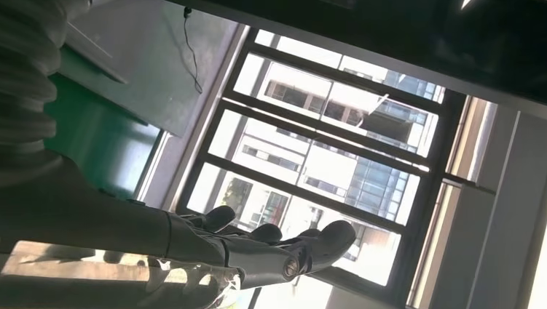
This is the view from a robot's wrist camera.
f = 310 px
Prompt: the depth at the point at column 264, row 78? A rough figure will do.
Response: 3.0 m

Prompt: Estimate how far from the lens the point at column 309, row 105 is. A rough figure will do.
Response: 2.8 m

Prompt: Give me the depth of the point at column 445, row 282. A rough figure will do.
Response: 2.2 m

